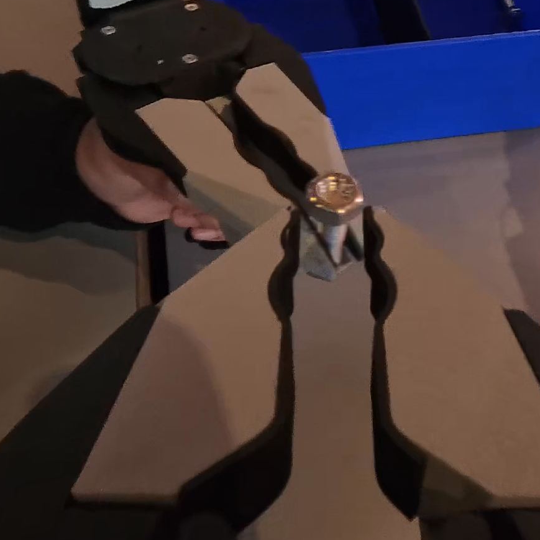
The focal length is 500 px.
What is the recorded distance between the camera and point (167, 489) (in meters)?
0.067

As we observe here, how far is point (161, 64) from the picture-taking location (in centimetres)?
21.6

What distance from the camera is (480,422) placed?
0.070m

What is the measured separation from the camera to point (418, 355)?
82 mm

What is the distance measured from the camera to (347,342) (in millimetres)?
311

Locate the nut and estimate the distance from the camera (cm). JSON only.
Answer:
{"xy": [334, 192], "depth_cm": 15.7}

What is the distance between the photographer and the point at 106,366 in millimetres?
86

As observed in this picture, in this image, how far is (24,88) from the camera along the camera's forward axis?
1.068 ft

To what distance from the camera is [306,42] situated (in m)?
0.437
